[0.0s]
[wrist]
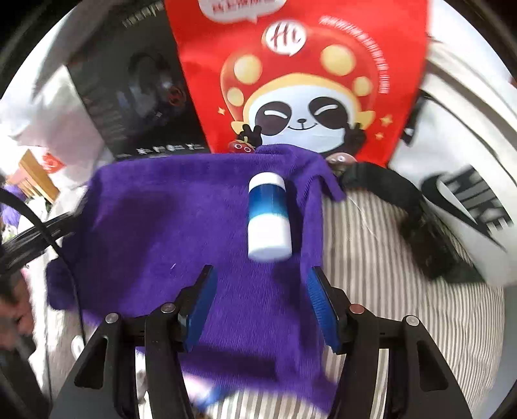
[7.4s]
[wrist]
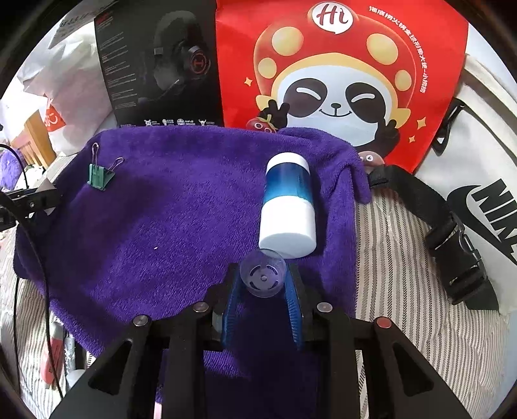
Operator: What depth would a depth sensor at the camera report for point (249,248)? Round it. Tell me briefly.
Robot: Roughly 14 cm from the viewpoint.
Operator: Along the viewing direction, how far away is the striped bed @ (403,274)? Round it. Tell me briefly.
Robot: About 13 cm.
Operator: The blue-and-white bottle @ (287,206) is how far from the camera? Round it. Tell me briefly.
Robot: About 12 cm.
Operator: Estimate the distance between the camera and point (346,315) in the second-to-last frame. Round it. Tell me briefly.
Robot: Close to 7 cm.
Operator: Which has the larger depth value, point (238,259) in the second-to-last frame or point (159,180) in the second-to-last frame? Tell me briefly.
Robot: The more distant is point (159,180) in the second-to-last frame.
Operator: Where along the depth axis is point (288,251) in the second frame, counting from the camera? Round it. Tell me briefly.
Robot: Point (288,251) in the second frame sits about 12 cm away.
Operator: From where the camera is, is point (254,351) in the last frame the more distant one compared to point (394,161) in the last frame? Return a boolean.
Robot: False
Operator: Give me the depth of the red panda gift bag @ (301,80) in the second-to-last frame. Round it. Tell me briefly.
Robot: Roughly 14 cm.
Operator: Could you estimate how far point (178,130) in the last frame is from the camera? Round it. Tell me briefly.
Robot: 18 cm.
